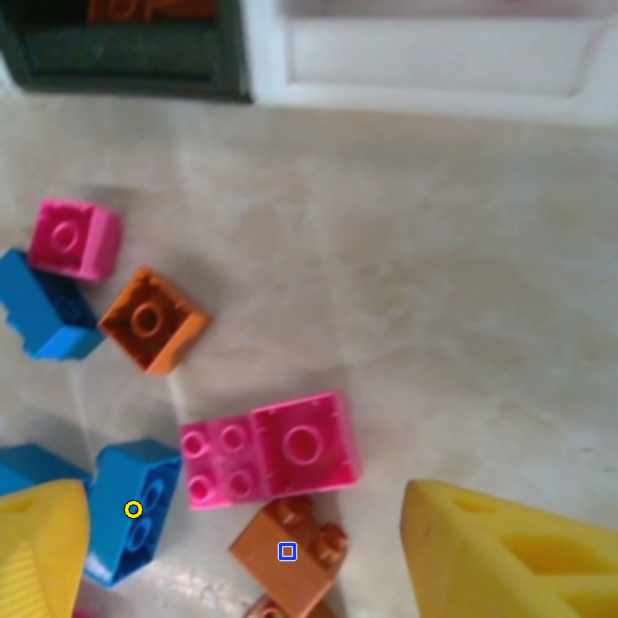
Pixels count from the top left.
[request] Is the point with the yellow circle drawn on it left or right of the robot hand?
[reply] left
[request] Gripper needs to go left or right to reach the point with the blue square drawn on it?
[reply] right
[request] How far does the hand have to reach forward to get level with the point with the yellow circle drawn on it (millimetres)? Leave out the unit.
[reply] 66
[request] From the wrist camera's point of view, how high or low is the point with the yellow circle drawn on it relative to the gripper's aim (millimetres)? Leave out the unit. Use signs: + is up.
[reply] -71
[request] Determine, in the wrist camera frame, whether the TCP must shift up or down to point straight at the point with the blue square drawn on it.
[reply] down
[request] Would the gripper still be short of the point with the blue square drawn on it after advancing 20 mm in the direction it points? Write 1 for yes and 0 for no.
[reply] 1
